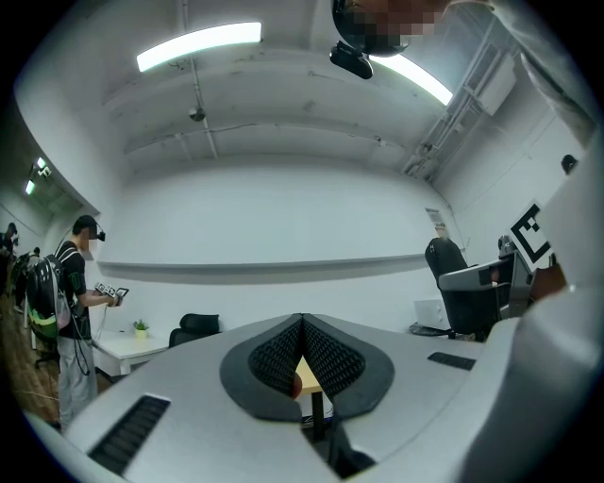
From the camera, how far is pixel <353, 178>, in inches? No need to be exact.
about 74 in
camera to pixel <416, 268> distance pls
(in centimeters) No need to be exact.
about 154 cm
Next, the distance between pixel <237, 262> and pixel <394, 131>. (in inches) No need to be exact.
about 113 in
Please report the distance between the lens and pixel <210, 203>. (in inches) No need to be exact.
about 55 in
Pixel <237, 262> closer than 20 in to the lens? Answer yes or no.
no
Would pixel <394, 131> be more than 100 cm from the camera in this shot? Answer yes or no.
yes
